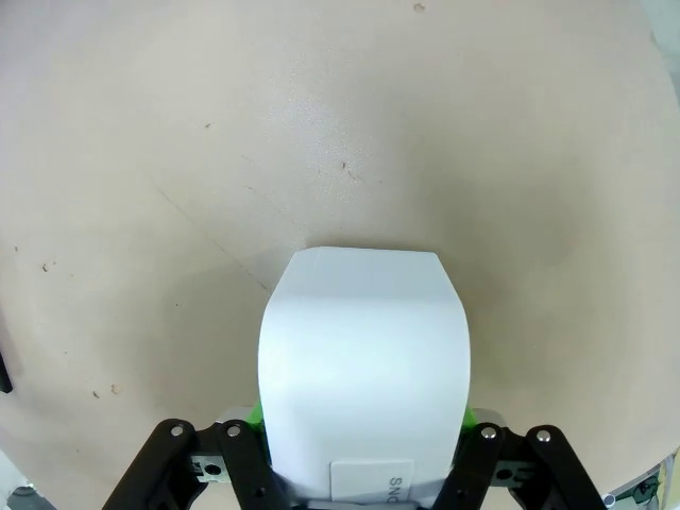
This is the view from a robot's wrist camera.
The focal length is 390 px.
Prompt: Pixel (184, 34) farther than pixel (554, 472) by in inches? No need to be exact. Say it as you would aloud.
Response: two inches

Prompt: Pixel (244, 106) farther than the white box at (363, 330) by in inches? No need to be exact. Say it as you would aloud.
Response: two inches

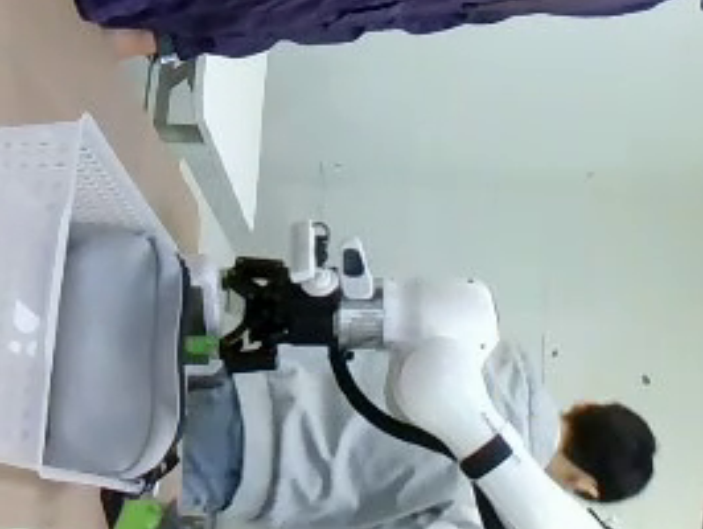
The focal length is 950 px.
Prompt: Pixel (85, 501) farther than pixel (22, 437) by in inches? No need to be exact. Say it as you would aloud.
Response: eleven inches

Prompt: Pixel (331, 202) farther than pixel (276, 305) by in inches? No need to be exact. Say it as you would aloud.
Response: one hundred eighteen inches

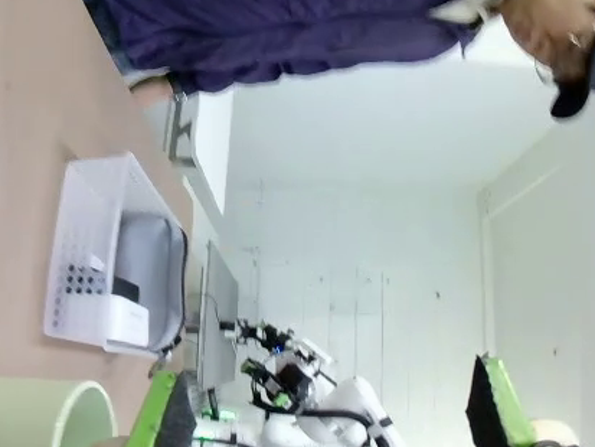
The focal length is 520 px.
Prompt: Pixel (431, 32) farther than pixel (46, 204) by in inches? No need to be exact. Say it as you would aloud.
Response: nine inches

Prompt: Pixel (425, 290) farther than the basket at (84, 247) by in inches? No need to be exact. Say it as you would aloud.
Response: one hundred twenty-six inches

